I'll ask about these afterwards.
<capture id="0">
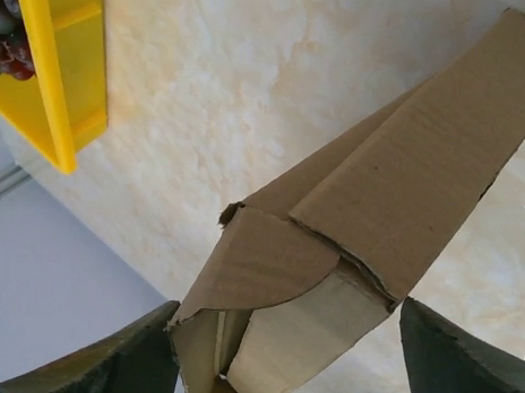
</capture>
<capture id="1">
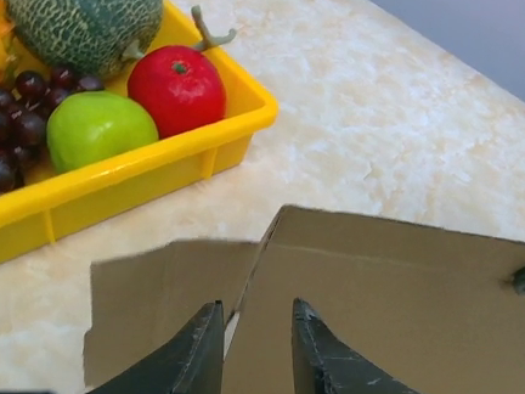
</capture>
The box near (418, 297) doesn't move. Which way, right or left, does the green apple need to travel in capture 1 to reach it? Right
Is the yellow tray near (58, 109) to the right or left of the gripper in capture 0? Left
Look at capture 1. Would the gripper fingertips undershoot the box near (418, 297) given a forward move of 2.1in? Nope
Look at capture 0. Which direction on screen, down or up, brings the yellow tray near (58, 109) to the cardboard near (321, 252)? Down
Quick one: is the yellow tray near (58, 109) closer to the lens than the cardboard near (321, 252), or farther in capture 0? Farther
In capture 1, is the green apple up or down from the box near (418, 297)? Up
